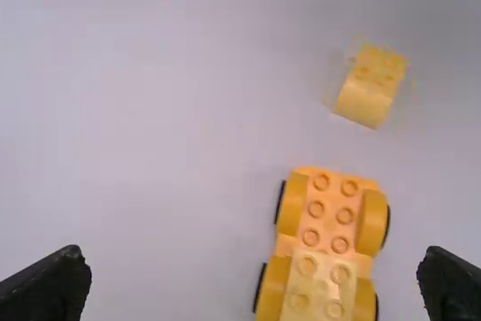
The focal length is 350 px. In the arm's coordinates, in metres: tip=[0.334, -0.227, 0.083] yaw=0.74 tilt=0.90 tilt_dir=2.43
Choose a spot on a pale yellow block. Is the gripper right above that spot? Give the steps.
Pale yellow block: pixel (316, 317)
Spot straight below the gripper: (275, 280)
Offset right in the picture ≈ 0.018 m
Offset up in the picture ≈ -0.016 m
Picture right, in the arm's axes = (cos(yaw), sin(yaw)) = (cos(0.74), sin(0.74)) = (0.738, 0.674)
Picture up, in the arm's axes = (-sin(yaw), cos(yaw)) = (-0.674, 0.738)
Move = offset right × picture right + offset up × picture up = 0.018 × (0.738, 0.674) + (-0.016) × (-0.674, 0.738) = (0.024, 0.000) m
Target = tip + move = (0.334, -0.227) + (0.024, 0.000) = (0.358, -0.227) m
Length of the move = √(0.024² + 0.000²) = 0.024 m
Lined up (within 0.02 m)? 0.024 ≥ 0.02, so no
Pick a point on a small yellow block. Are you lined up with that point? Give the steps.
Small yellow block: pixel (369, 92)
Spot straight below the gripper: (275, 280)
Offset right in the picture ≈ 0.060 m
Offset up in the picture ≈ 0.107 m
Picture right, in the arm's axes = (cos(yaw), sin(yaw)) = (cos(0.74), sin(0.74)) = (0.738, 0.674)
Picture up, in the arm's axes = (-sin(yaw), cos(yaw)) = (-0.674, 0.738)
Move = offset right × picture right + offset up × picture up = 0.060 × (0.738, 0.674) + 0.107 × (-0.674, 0.738) = (-0.028, 0.119) m
Target = tip + move = (0.334, -0.227) + (-0.028, 0.119) = (0.306, -0.108) m
Length of the move = √((-0.028)² + 0.119²) = 0.122 m
Lined up (within 0.02 m)? 0.122 ≥ 0.02, so no
